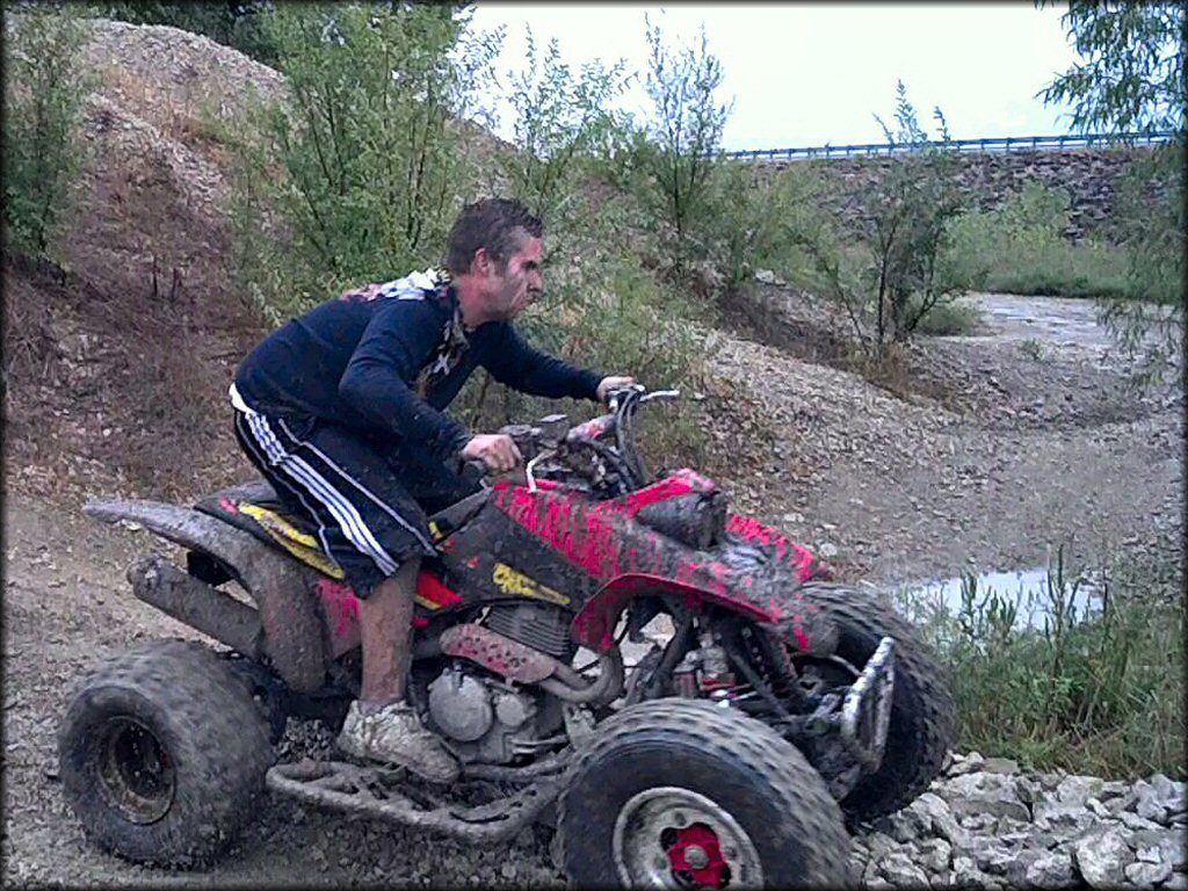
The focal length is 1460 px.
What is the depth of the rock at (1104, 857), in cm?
440.2
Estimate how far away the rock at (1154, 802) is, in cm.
482.8
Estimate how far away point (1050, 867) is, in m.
4.391
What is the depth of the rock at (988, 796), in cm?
499.2
